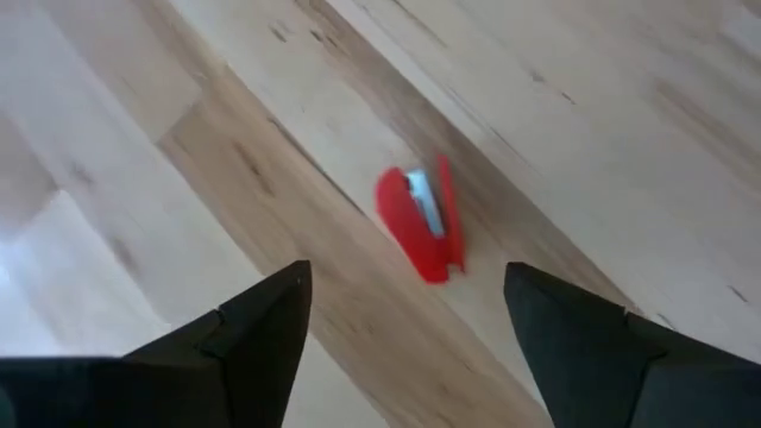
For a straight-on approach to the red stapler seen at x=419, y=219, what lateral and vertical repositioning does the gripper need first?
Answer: 0.001 meters right and 0.014 meters up
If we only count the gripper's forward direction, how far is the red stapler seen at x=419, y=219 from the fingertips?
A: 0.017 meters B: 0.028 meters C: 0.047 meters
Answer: A
